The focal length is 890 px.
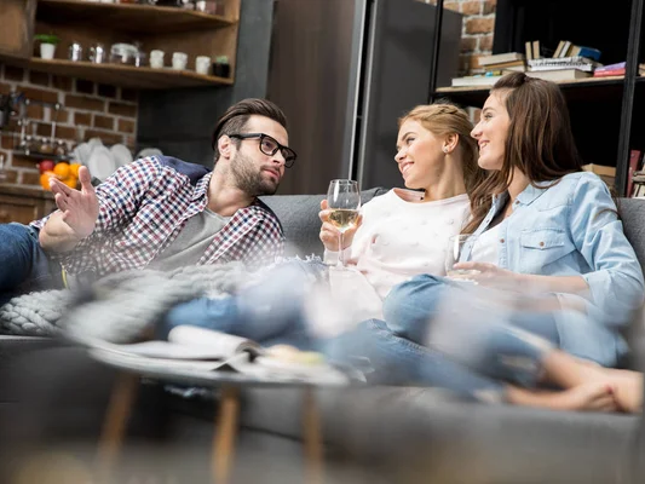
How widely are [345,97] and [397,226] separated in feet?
6.69

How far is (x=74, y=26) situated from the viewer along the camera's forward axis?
363 centimetres

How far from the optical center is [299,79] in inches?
135

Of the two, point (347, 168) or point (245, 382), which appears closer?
point (245, 382)

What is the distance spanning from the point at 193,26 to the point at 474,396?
353 centimetres

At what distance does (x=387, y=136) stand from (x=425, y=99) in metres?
0.29

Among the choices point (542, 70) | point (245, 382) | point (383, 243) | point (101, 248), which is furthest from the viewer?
point (542, 70)

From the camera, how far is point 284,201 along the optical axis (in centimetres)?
194

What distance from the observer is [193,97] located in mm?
3688

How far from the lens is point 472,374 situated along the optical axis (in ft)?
0.81

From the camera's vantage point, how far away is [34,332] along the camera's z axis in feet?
0.93

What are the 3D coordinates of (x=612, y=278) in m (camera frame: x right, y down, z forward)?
(0.20, 0.03, 0.61)

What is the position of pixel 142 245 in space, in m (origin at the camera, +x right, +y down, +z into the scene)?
(-0.09, 0.00, 0.45)

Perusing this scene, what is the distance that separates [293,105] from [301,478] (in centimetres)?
326

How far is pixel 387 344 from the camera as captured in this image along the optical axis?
0.88 ft

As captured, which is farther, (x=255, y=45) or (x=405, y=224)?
(x=255, y=45)

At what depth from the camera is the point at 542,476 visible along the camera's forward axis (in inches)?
8.8

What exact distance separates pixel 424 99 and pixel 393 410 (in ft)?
11.3

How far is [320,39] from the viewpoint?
11.2 feet

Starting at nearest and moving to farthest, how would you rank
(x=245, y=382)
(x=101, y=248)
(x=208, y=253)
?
(x=245, y=382) → (x=101, y=248) → (x=208, y=253)

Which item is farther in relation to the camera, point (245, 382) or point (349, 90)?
point (349, 90)

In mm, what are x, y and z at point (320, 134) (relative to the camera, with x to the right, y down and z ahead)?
(-9, -407, 3375)

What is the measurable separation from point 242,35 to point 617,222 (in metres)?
2.62
